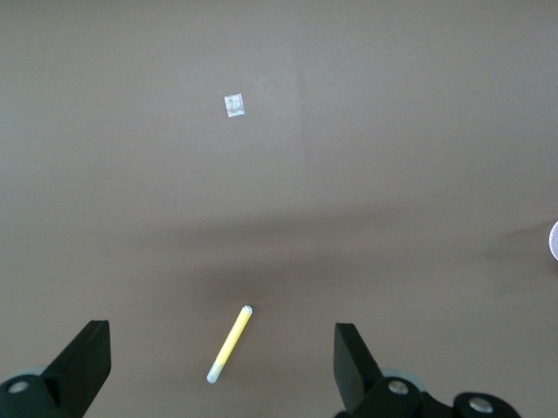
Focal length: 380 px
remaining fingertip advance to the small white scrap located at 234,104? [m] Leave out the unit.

0.389

